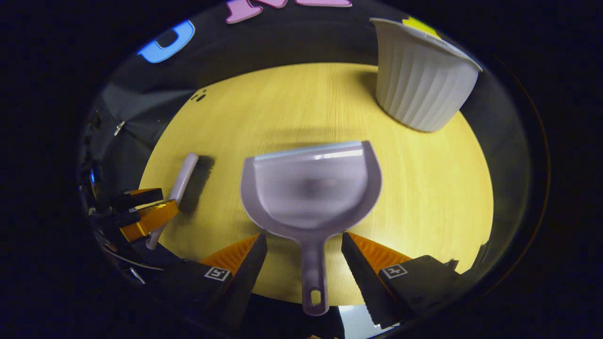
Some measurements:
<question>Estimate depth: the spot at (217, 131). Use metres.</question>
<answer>approximately 0.302 meters</answer>
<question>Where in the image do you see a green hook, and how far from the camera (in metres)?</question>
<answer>The camera can't see the green hook from here.</answer>
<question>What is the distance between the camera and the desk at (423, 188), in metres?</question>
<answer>approximately 0.189 meters</answer>
